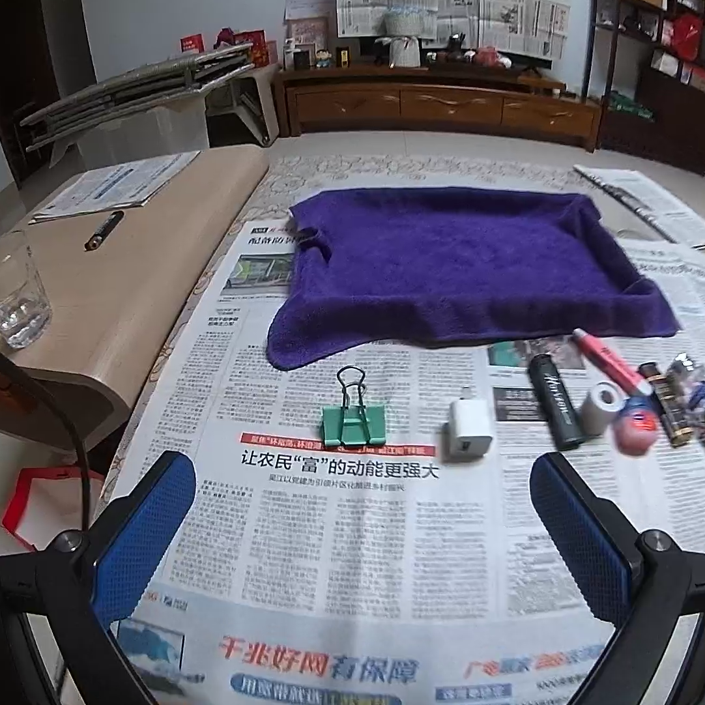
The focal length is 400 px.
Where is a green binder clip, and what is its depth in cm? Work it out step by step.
Pixel: (352, 423)
Endpoints: (325, 406), (384, 406)
Span in pixels = 384 - 325 = 59 px
Physical span ≈ 3.9 cm
Depth = focal length × physical span / span in pixels = 400 × 3.9 / 59 = 26.4 cm
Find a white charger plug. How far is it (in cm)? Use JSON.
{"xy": [467, 438], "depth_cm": 23.8}
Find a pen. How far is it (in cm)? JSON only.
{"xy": [104, 229], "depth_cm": 39.7}
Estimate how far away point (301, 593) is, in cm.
19.4
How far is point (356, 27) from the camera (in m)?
1.655
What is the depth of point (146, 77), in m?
0.986
